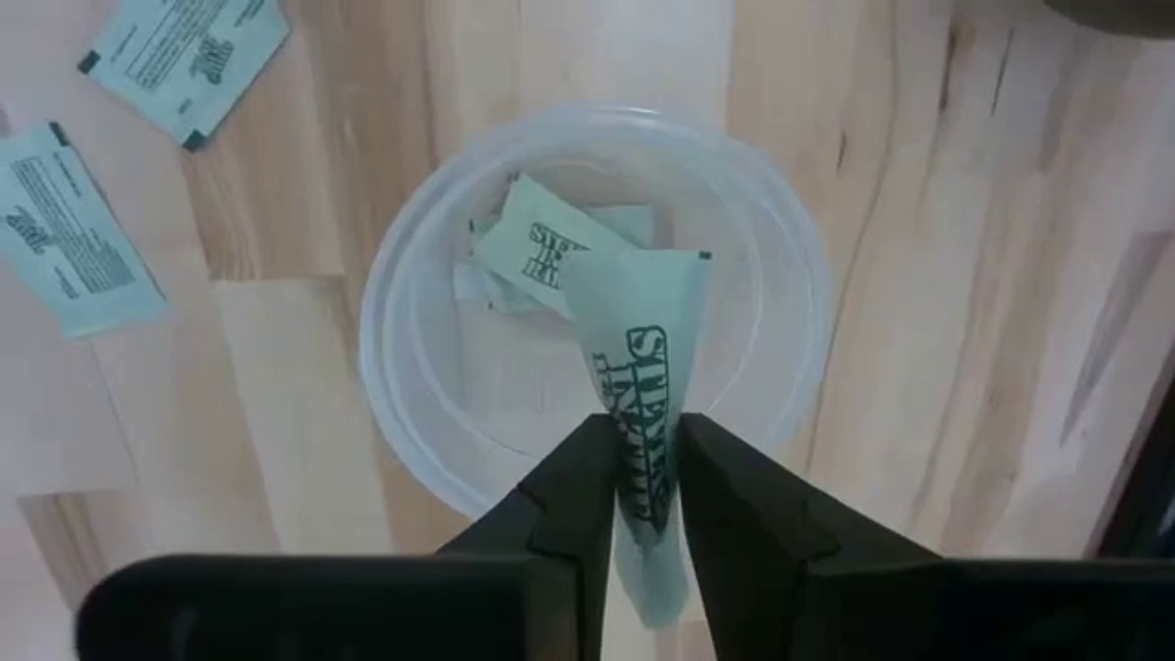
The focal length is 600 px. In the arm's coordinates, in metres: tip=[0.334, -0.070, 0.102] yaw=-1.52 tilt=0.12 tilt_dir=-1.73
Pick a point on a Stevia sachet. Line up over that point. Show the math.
Stevia sachet: at (647, 393)
Where the gripper would land: (648, 437)
Error right in the image ≈ -0.002 m
Error up in the image ≈ 0.012 m
Image right, in the arm's axes = (cos(yaw), sin(yaw)) = (cos(-1.52), sin(-1.52)) = (0.051, -0.999)
Image up, in the arm's axes = (-sin(yaw), cos(yaw)) = (0.999, 0.051)
Move = error right * image right + error up * image up = -0.002 * (0.051, -0.999) + 0.012 * (0.999, 0.051) = (0.012, 0.003) m
Goal = tip + move = (0.334, -0.070) + (0.012, 0.003) = (0.346, -0.067) m
Length of the move = sqrt(0.012^2 + 0.003^2) = 0.012 m
Lined up to begin with (within 0.02 m)? 0.012 < 0.02, so yes
